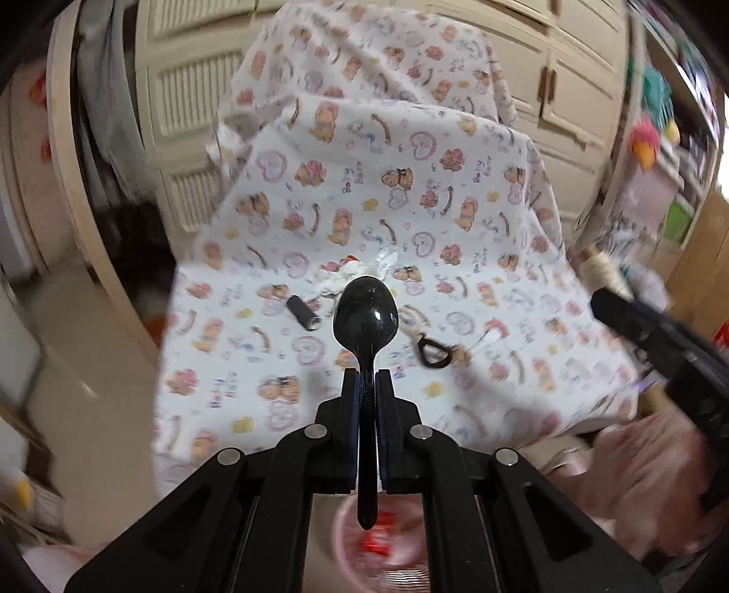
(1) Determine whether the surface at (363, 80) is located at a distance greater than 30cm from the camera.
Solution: Yes.
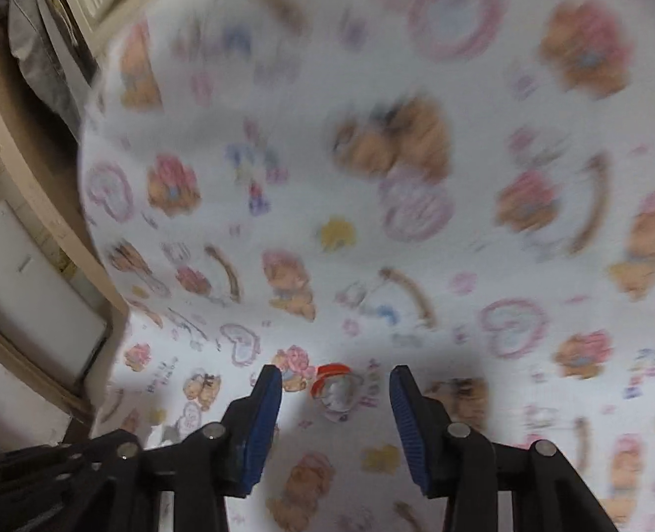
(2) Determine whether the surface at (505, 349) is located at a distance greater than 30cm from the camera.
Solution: No.
